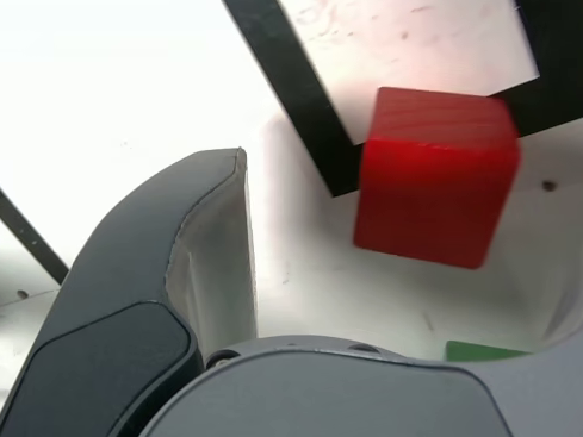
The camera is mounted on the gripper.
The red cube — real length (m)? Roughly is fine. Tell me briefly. Measured along its longest side, the red cube is about 0.05 m.
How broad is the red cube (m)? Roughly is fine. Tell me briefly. To fit around the red cube, the fingers should spread 0.04 m.
